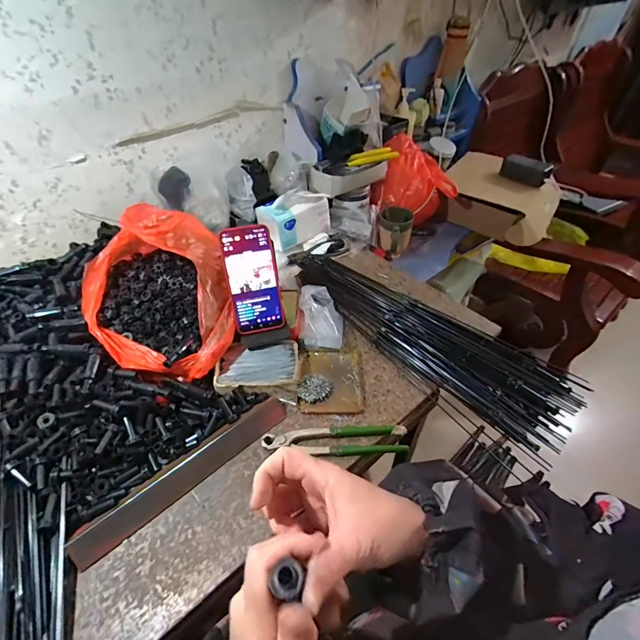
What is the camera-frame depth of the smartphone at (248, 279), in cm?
54.7
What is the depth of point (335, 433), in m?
0.476
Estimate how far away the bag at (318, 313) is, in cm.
62.4
